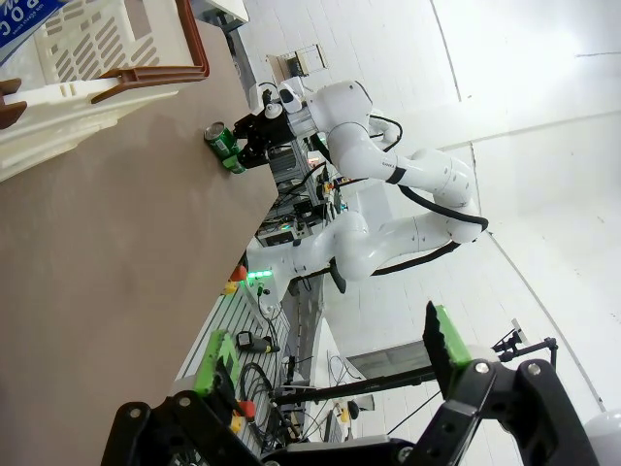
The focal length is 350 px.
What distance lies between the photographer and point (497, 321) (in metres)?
3.02

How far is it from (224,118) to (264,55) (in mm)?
3790

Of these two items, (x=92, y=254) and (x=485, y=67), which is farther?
(x=485, y=67)

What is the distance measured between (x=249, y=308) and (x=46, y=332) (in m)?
0.78

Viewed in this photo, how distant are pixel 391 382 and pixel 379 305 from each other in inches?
131.35

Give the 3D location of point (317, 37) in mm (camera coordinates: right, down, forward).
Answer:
(81, -2473, 3845)

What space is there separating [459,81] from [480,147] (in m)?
0.91

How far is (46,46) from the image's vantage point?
285 mm

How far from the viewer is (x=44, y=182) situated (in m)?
0.30

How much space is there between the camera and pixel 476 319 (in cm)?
317.2

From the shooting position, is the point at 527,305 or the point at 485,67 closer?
the point at 527,305

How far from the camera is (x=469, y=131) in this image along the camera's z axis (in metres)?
4.08

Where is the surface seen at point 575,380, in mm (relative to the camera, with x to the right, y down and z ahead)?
(2057, 1100, 2013)

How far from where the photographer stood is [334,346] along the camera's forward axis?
1480mm

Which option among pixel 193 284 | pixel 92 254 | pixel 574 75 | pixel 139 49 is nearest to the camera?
pixel 139 49

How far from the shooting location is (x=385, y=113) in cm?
418.0

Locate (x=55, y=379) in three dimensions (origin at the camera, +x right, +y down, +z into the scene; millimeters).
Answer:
(-250, 138, 259)

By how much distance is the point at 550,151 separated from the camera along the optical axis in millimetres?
3917

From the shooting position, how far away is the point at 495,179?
4274mm

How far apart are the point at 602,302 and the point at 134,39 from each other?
3.78m

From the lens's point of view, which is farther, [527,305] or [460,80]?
[460,80]

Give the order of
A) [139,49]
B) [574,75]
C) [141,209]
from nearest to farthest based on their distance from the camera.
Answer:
[139,49] < [141,209] < [574,75]

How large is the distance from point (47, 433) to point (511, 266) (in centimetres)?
420.4
